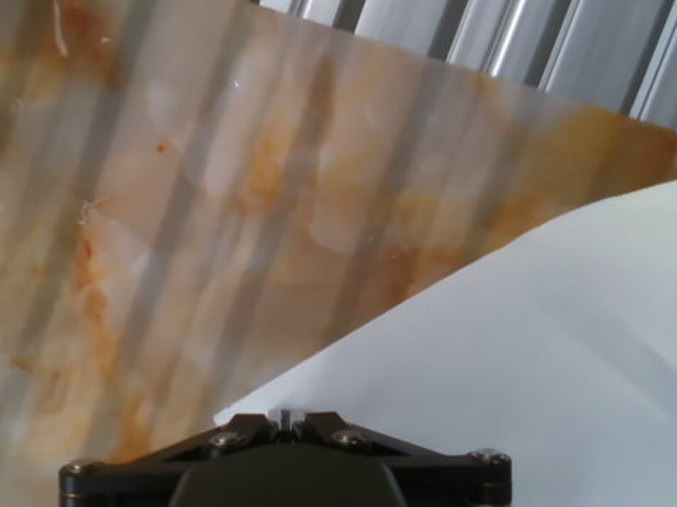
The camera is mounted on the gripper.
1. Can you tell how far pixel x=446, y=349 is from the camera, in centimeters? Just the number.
26.8
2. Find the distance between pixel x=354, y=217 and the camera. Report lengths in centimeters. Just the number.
26.3
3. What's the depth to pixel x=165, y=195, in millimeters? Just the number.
259
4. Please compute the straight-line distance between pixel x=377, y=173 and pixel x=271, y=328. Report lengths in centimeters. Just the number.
7.8
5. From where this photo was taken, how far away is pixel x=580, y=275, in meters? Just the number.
0.266
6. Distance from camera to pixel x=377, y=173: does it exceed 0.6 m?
Nope
